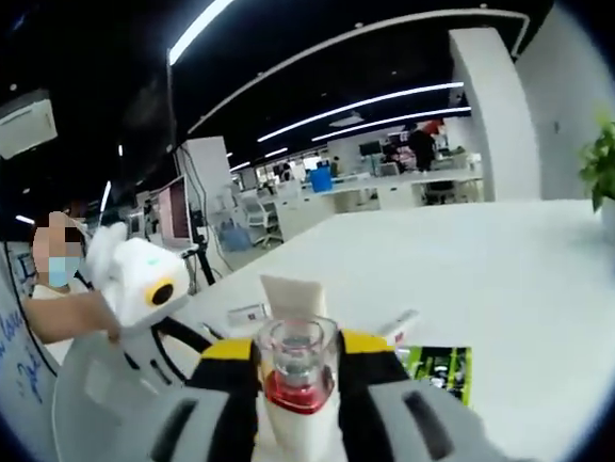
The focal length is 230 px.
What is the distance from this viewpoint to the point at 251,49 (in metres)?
2.020

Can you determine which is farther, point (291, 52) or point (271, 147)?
point (271, 147)

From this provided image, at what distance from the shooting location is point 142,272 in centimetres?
12.2

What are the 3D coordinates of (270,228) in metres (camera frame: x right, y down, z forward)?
(-0.620, -0.036, 3.694)

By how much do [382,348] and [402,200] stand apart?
2.405 metres

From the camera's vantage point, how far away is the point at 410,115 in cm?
468.3

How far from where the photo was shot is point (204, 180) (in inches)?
167.93

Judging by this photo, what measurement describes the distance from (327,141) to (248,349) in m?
6.023

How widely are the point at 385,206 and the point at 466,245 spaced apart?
1.927 metres

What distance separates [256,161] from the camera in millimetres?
5404

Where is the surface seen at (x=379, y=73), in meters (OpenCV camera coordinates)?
(1.298, -2.767, 3.066)

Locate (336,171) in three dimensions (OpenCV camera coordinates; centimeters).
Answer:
(75.6, -155.8, 567.7)

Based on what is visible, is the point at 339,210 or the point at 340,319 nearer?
the point at 340,319

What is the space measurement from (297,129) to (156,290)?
227.41 inches

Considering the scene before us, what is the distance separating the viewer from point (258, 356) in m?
0.095

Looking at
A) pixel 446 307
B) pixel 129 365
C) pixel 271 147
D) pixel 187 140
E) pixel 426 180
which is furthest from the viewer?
pixel 271 147

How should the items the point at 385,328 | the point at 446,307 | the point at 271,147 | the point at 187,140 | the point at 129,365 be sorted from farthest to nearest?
1. the point at 271,147
2. the point at 187,140
3. the point at 446,307
4. the point at 385,328
5. the point at 129,365

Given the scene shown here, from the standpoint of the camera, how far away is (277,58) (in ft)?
7.578

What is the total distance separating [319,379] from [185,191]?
0.704 metres

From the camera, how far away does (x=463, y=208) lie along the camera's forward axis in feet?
2.745

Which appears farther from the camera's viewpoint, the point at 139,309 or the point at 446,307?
the point at 446,307

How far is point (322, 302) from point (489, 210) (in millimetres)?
951

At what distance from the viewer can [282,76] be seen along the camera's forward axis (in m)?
2.971
